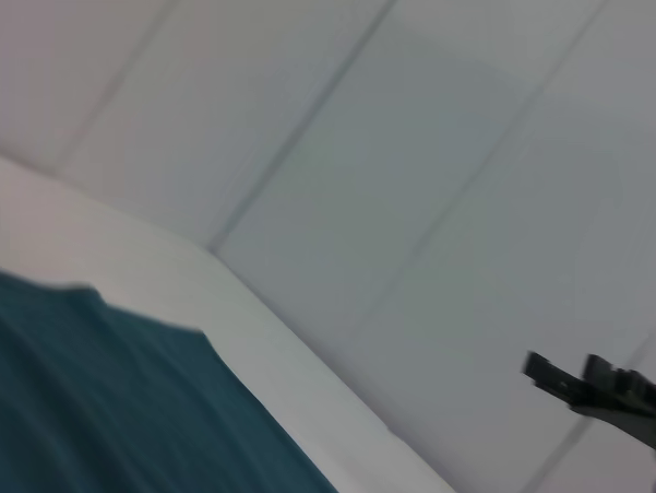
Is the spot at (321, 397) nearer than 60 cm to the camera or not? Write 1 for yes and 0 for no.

0

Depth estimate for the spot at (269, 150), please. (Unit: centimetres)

Around 129.5 cm

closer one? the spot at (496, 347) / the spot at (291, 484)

The spot at (291, 484)

